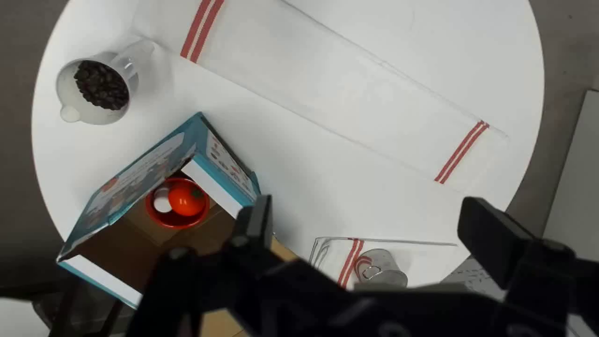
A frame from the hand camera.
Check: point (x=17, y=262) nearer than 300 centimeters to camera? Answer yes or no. Yes
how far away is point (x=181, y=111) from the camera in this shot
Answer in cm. 53.3
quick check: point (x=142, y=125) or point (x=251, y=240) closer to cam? point (x=251, y=240)
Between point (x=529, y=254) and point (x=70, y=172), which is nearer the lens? point (x=529, y=254)
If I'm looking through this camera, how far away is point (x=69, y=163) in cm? 54.2
